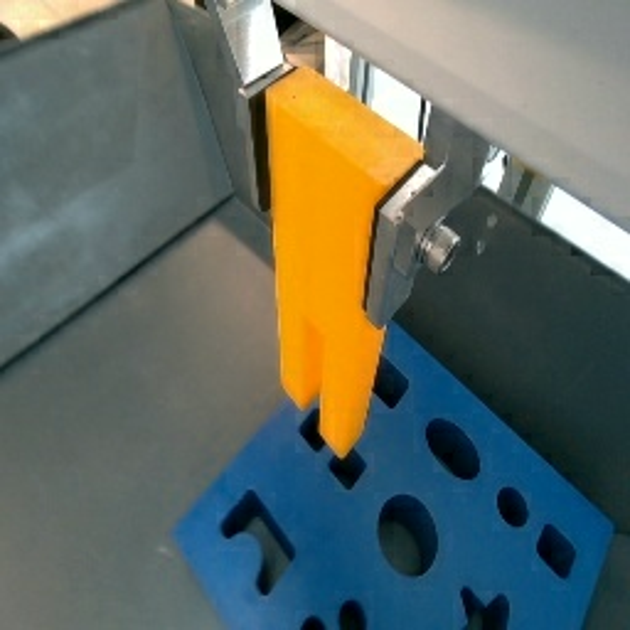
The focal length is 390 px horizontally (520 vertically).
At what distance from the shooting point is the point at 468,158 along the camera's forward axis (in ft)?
0.303

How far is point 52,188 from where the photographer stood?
1.362ft

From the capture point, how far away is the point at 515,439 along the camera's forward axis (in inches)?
12.15

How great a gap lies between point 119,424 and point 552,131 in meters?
0.388

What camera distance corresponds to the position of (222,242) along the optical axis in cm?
47.9

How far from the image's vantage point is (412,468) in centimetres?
29.6

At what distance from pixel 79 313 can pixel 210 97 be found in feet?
0.829

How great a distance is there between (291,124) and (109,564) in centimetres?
31.2

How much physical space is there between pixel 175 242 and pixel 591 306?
0.428 meters

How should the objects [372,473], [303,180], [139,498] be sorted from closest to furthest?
1. [303,180]
2. [372,473]
3. [139,498]

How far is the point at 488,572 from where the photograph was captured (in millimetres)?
262

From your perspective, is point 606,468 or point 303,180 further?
point 606,468

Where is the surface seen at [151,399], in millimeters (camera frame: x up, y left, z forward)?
(-63, 154, 378)

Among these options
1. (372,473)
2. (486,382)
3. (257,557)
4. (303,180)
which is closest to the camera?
(303,180)

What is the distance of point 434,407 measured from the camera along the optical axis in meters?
0.322

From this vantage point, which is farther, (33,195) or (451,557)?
(33,195)

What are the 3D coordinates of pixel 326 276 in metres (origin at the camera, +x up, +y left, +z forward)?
(0.011, -0.007, 0.150)

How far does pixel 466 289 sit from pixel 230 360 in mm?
236

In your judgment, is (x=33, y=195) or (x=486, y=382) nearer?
(x=486, y=382)

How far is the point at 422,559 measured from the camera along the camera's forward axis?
1.000 feet

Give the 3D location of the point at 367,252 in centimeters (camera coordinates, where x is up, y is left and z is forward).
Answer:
(1.5, -1.9, 12.4)

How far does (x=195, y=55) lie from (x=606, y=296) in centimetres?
47.3

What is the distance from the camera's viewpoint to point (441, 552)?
26.8cm
